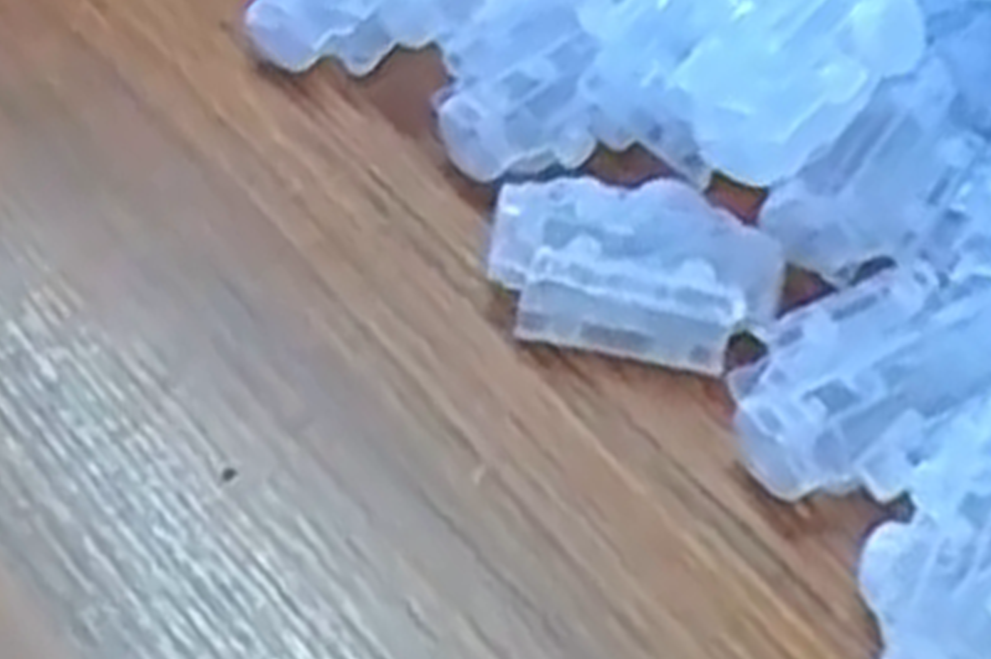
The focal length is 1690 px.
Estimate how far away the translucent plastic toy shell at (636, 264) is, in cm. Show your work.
Endpoints: (489, 236), (781, 292)
Real size: about 7.5 cm
Size in the image = sqrt((781 - 489)^2 + (292 - 236)^2) = 297 px
Distance = focal length * real size / size in the image = 1690 * 7.5 / 297 = 42.7 cm
